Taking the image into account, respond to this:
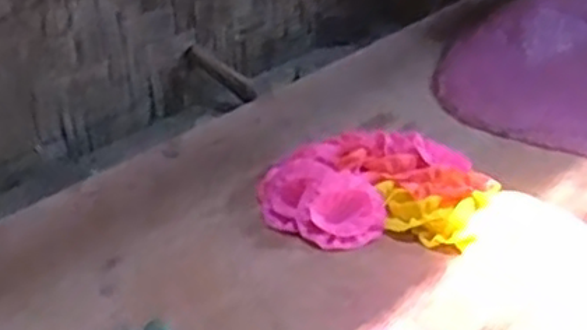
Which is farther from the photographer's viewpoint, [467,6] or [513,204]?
[467,6]

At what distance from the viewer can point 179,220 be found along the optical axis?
0.77 m

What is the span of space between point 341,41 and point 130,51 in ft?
1.25

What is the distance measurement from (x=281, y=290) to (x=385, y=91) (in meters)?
0.41

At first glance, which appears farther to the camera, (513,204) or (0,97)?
(0,97)

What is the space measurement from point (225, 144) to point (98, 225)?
18.1 cm

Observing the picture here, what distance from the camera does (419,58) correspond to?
1028mm

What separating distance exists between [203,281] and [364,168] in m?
0.20

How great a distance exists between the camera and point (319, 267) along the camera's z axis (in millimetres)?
706

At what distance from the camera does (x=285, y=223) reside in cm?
74.9

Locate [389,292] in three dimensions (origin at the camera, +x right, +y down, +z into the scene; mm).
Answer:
(77, 103, 677)

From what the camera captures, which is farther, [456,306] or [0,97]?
[0,97]

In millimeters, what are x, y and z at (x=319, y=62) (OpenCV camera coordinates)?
(40, -154, 1285)

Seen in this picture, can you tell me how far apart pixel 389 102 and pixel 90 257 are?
1.401 ft

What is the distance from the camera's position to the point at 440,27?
1.26 m

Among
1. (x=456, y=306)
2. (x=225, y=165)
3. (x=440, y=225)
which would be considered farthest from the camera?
(x=225, y=165)

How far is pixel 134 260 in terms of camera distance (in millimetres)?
718

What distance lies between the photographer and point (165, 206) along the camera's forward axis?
78.9cm

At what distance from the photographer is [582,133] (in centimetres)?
92.7

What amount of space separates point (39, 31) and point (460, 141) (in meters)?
0.47

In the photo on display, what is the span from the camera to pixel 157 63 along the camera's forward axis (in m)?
1.10

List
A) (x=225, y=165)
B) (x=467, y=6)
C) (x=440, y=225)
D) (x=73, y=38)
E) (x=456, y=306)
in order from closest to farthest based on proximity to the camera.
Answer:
(x=456, y=306) → (x=440, y=225) → (x=225, y=165) → (x=73, y=38) → (x=467, y=6)

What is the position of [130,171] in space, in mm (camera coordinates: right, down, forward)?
(-156, 6, 841)
